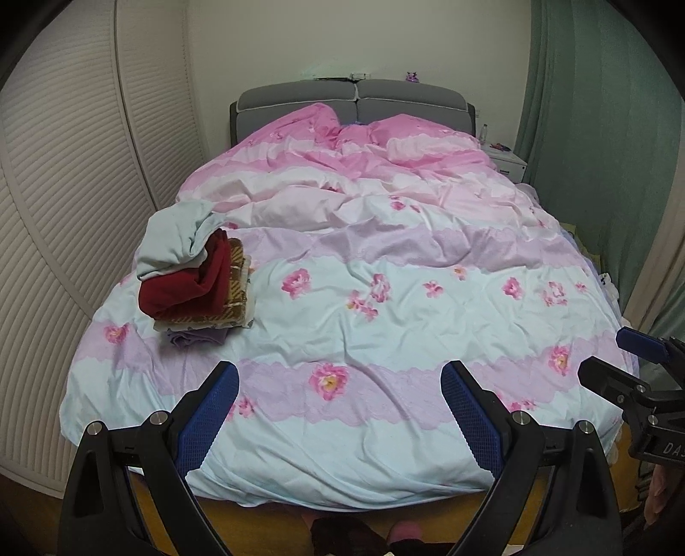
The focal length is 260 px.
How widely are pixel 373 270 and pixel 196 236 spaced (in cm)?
39.7

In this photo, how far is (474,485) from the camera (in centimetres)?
34.3

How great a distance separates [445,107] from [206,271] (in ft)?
6.831

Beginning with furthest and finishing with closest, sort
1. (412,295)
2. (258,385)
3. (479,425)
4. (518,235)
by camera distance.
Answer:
(518,235) → (412,295) → (258,385) → (479,425)

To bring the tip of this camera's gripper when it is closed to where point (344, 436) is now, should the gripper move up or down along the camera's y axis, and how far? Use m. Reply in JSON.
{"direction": "down", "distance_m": 0.218}

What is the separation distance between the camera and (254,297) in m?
0.593

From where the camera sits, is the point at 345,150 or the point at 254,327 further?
the point at 345,150

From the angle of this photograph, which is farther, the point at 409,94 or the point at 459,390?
the point at 409,94

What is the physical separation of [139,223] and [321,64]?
180.0cm

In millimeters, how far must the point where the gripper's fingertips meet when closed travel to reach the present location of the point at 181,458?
89

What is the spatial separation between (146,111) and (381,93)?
5.532ft

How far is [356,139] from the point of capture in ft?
3.630

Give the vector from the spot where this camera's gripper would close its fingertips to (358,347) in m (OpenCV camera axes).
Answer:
(0.040, 0.080, 0.391)

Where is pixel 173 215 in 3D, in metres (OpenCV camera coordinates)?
(-0.328, -0.148, 0.432)

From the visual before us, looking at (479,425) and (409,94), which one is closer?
(479,425)

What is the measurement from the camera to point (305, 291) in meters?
0.578

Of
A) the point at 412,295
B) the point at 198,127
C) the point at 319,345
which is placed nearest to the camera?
the point at 319,345

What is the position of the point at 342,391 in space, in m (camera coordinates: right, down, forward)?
(0.006, 0.190, 0.471)

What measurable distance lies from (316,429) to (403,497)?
20.3cm

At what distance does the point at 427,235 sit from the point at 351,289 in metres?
0.257

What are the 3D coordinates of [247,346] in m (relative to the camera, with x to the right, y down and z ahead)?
(-0.199, 0.121, 0.537)

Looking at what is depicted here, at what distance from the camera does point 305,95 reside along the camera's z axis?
5.024ft

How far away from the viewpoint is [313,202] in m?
0.706

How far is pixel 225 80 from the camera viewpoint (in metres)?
1.537

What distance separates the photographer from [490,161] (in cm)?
93.9

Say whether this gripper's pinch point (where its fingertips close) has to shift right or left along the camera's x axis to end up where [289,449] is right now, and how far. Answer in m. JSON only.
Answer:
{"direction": "left", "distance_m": 0.084}

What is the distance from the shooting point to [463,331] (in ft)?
1.738
